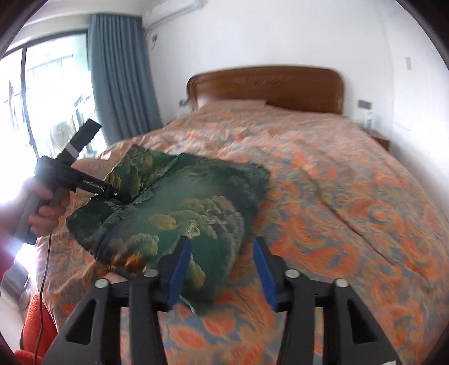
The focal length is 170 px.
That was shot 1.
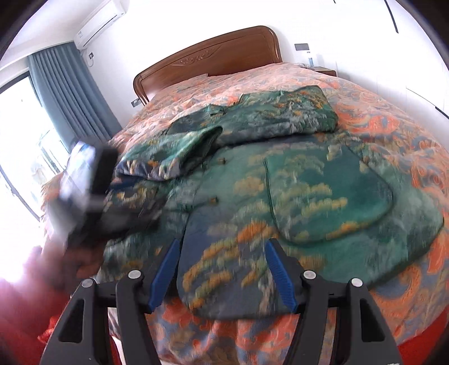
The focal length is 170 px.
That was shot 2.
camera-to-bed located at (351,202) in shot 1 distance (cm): 32
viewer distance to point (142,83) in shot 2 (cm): 170
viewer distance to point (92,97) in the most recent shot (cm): 167
